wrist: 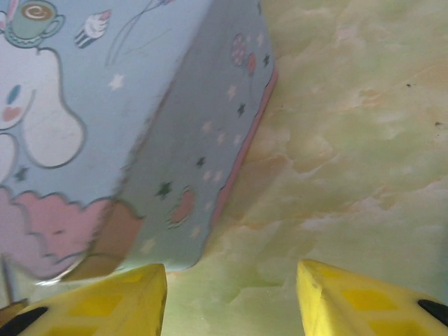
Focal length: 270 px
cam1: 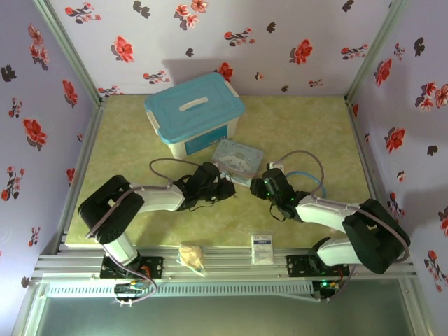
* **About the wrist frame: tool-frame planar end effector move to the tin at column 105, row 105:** Left by 3.8 cm, then up by 5.5 cm
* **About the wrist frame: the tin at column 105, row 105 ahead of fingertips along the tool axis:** 1.4 cm
